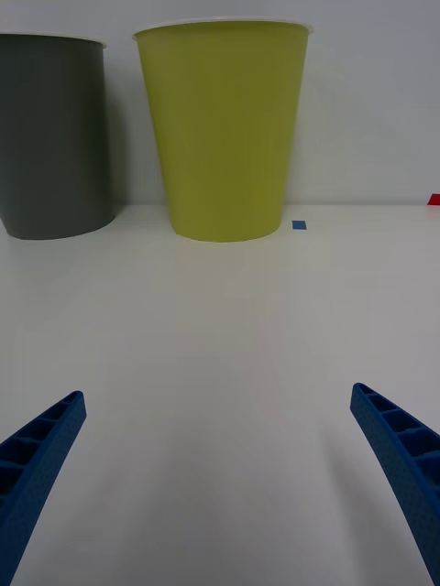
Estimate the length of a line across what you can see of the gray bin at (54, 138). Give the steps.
Actual size ≈ 23.4 cm
Opposite edges: (57, 37), (57, 238)
Apparent size = 238 − 37 = 201 px
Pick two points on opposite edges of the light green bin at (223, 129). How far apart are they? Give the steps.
Actual size ≈ 22.8 cm
Opposite edges: (220, 21), (230, 240)
Apparent size = √((230 − 220)² + (240 − 21)²) = 219 px
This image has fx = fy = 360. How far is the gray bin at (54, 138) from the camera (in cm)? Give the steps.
Distance = focal length × actual size / apparent size = 360 × 23.4 / 201 = 41.9 cm
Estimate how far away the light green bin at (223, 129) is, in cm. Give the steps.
Distance = focal length × actual size / apparent size = 360 × 22.8 / 219 = 37.5 cm
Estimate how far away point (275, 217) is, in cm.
48.2
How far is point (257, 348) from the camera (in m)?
0.273
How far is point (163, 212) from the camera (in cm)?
58.5
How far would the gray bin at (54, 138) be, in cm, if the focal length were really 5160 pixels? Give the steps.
Distance = focal length × actual size / apparent size = 5160 × 23.4 / 201 = 600.7 cm
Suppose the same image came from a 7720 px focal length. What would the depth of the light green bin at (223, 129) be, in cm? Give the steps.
Distance = focal length × actual size / apparent size = 7720 × 22.8 / 219 = 803.7 cm
